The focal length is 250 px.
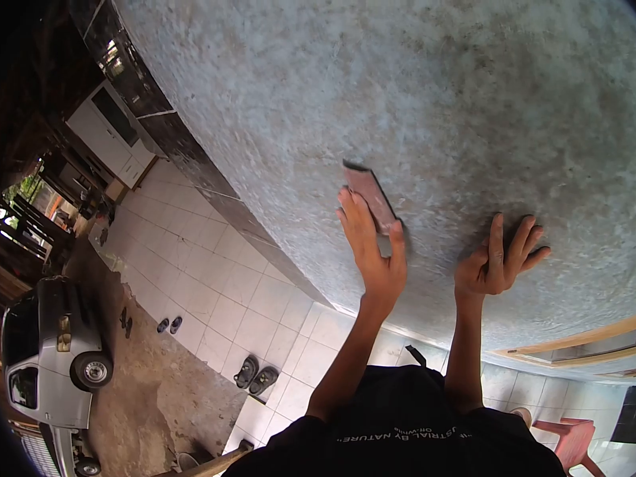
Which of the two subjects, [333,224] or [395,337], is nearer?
[333,224]

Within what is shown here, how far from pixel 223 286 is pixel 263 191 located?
1786 millimetres

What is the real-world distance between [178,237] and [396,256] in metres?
2.685

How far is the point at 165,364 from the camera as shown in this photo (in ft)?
6.135

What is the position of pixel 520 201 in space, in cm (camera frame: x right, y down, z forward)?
(18.7, -3.6, 16.9)

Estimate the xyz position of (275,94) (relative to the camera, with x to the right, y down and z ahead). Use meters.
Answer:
(-0.043, -0.138, 0.203)

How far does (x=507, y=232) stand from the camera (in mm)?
210

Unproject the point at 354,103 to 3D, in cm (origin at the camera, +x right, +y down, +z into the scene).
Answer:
(2.8, -11.2, 17.9)

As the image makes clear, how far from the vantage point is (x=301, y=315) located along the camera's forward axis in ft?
5.553

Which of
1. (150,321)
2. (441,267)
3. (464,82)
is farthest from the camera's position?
(150,321)

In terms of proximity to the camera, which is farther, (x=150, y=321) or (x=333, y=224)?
(x=150, y=321)

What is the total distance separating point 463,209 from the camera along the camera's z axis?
0.741 ft

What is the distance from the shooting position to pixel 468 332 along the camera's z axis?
0.298 metres

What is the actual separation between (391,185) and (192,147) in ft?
1.140

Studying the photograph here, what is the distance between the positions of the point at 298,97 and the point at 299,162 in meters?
0.100

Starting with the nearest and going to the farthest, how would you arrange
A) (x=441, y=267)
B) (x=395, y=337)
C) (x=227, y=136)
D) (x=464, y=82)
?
1. (x=464, y=82)
2. (x=227, y=136)
3. (x=441, y=267)
4. (x=395, y=337)

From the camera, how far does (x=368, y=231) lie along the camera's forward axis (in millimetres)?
284

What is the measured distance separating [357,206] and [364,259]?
2.69 inches

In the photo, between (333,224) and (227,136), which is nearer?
(227,136)

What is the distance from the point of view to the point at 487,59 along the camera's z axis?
9.1cm

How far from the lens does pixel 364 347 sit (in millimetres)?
352

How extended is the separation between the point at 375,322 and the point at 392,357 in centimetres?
129.1

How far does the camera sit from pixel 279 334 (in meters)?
1.660
